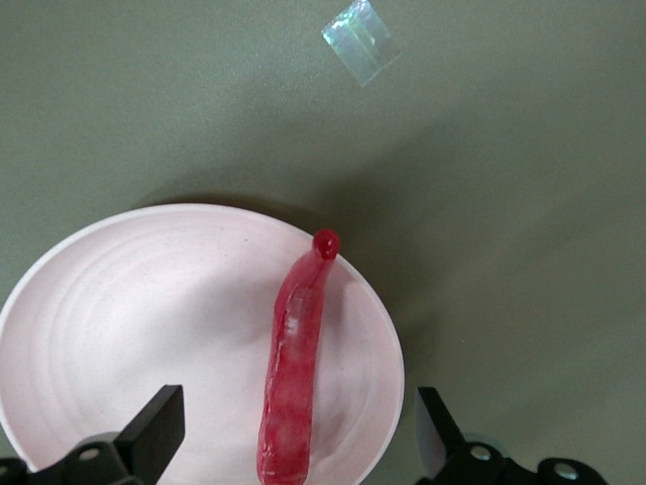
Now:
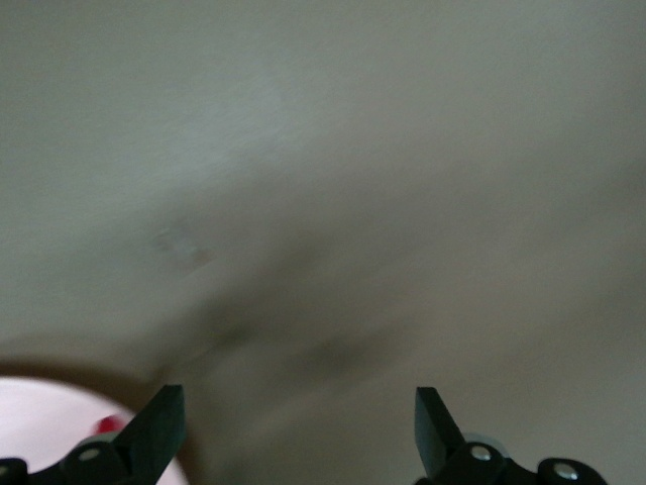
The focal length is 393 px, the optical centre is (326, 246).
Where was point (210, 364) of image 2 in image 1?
[399, 189]
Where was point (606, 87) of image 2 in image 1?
out of view
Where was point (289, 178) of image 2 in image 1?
out of view
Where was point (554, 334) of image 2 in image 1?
out of view
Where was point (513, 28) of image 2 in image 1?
out of view
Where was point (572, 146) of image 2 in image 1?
out of view
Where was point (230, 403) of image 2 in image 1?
[423, 238]
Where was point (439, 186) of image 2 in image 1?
out of view
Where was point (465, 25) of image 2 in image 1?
out of view
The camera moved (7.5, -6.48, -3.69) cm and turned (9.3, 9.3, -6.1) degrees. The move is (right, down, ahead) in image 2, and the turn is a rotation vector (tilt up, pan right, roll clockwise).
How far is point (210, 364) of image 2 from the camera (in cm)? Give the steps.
Match in image 1: (399, 189)
Lens distortion: small
With the camera's turn undone = (399, 189) rotated by (-9.3, -9.3, 6.1) degrees = (336, 258)
Parallax in x = 336 − 210 = 126 px
Pixels from centre = 336 − 326 = 10 px
Depth = (focal length × move right − pixels from centre × move ahead) ÷ parallax = (393 × 7.5 − 10 × (-3.69)) ÷ 126 = (2947.5 − (-36.9)) ÷ 126 = 2984.4 ÷ 126 = 23.7 cm
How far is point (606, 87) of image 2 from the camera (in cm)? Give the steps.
Match in image 1: out of view, so can't triangulate
Depth by eye ≈ 26.2 cm
